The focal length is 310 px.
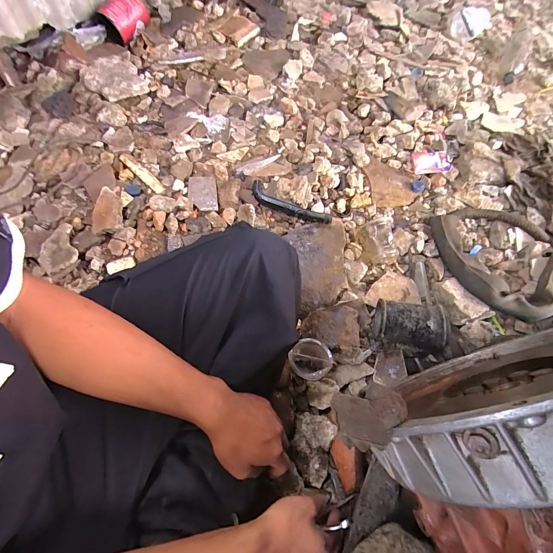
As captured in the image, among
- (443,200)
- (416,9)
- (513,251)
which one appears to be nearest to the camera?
(513,251)

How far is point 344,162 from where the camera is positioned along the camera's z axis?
82.2 cm

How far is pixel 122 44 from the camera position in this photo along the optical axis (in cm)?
90.0

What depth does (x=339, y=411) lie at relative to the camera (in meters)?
0.319

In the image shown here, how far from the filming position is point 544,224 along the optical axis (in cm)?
70.1

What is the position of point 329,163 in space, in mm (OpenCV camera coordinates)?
(141, -299, 811)

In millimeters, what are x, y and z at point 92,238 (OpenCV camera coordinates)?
(-403, -83, 671)

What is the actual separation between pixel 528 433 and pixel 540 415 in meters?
0.023

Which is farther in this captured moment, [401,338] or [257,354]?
[401,338]

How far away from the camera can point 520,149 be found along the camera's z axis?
31.27 inches

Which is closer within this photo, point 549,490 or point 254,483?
point 549,490

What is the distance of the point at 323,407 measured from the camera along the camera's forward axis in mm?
544

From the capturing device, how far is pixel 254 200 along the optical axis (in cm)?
74.7

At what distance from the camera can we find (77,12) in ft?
2.899

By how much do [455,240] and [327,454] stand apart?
0.524 m

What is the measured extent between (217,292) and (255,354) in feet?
0.289

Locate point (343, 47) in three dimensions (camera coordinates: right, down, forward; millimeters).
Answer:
(223, -759, 1017)

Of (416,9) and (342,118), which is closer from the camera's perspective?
(342,118)

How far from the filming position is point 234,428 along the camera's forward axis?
1.126 feet

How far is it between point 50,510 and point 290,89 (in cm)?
104.4

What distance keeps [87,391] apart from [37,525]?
12.2cm

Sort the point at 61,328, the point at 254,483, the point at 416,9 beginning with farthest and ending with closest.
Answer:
the point at 416,9 > the point at 254,483 > the point at 61,328

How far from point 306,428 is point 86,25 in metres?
1.233
